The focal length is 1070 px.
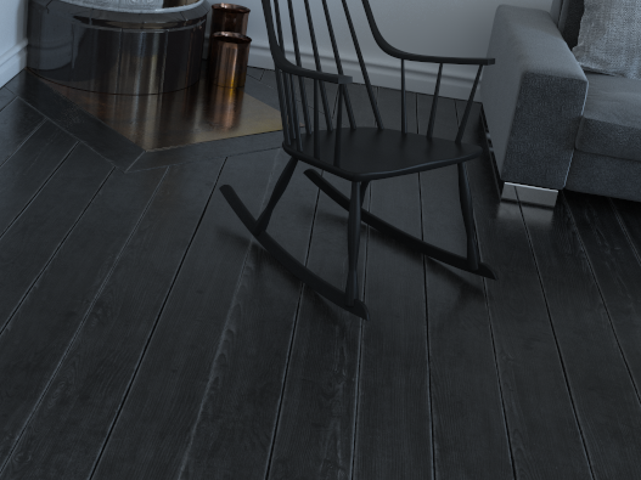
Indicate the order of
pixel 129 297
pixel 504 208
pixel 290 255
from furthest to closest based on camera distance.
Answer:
pixel 504 208
pixel 290 255
pixel 129 297

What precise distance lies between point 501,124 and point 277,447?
1.90 metres

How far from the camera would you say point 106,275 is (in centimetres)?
290

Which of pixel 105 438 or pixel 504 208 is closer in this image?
pixel 105 438

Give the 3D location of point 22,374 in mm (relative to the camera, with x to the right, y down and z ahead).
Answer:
(-673, 303, 2429)

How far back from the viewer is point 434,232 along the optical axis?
3469mm

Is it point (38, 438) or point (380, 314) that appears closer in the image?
point (38, 438)

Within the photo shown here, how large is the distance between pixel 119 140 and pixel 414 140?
1.17 m

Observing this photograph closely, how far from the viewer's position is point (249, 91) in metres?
4.49

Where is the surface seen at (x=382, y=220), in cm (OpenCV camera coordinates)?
(19, -6, 339)

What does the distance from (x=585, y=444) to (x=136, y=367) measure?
3.42 ft

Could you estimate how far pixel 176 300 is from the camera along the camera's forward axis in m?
2.83

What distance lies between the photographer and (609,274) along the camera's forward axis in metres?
3.39

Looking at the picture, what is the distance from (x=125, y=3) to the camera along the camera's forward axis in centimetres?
407

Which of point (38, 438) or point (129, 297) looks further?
point (129, 297)

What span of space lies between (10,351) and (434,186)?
1797mm

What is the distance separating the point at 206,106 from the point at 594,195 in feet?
4.98

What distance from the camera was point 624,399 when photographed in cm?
275

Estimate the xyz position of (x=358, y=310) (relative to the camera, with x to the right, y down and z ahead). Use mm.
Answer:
(97, 181, 2845)

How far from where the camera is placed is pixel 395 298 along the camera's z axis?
3.03m

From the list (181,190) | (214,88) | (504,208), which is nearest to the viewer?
(181,190)

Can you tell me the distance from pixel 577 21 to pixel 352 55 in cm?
103

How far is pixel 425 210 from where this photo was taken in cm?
362
